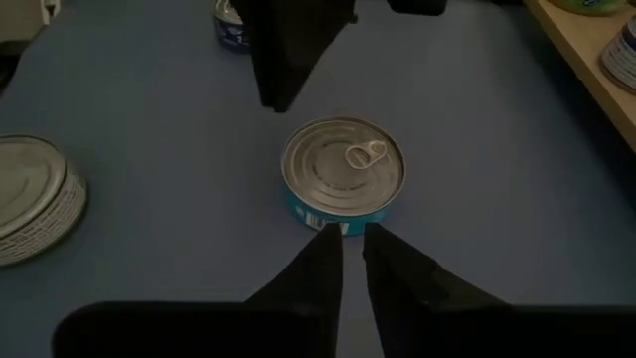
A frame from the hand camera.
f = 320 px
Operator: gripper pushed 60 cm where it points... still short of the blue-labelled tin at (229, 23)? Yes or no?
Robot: No
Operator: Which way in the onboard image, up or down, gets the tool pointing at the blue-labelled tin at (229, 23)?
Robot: Up
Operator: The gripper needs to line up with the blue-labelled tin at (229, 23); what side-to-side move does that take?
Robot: 10.1 cm to the left
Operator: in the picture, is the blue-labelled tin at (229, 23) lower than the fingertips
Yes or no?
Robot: No
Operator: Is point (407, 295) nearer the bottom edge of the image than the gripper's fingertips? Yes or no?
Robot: Yes
